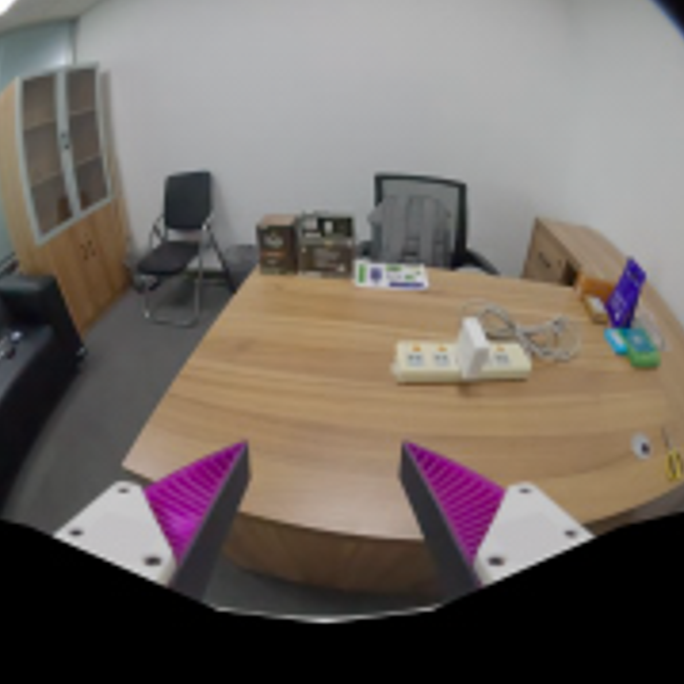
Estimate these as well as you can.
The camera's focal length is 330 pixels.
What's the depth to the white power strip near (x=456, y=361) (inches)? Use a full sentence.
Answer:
The camera is separated from the white power strip near (x=456, y=361) by 22.8 in.
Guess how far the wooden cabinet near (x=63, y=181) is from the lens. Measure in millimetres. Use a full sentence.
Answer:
From where the picture was taken, the wooden cabinet near (x=63, y=181) is about 1249 mm away.
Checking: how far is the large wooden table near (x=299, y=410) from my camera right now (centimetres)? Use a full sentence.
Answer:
Looking through the camera, the large wooden table near (x=299, y=410) is about 53.1 cm away.
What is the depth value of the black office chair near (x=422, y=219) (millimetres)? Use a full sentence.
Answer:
The black office chair near (x=422, y=219) sits 1214 mm from the camera.
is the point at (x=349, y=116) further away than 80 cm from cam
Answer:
yes
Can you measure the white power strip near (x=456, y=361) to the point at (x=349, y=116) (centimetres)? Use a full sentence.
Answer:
The estimated distance from the point at (x=349, y=116) to the white power strip near (x=456, y=361) is 155.9 cm.
